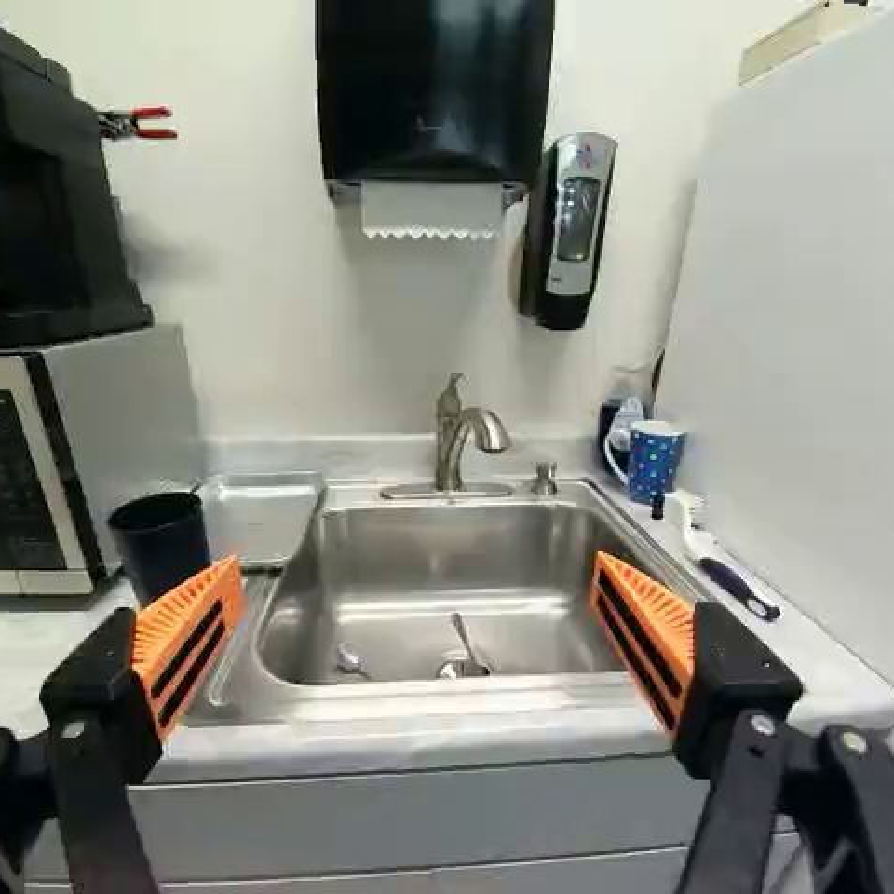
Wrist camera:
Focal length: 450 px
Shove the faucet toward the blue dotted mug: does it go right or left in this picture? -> Right.
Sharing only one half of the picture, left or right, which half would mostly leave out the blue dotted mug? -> Left.
